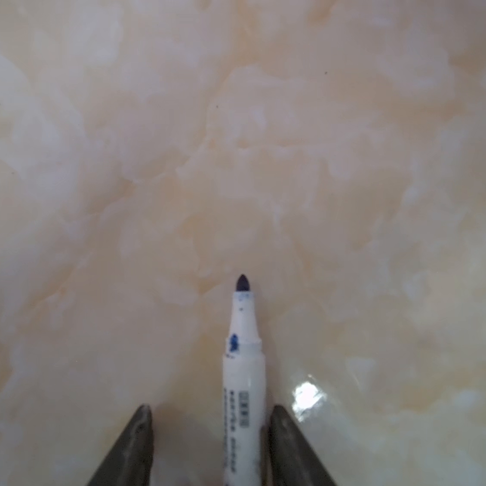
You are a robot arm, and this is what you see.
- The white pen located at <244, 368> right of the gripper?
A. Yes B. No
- A.
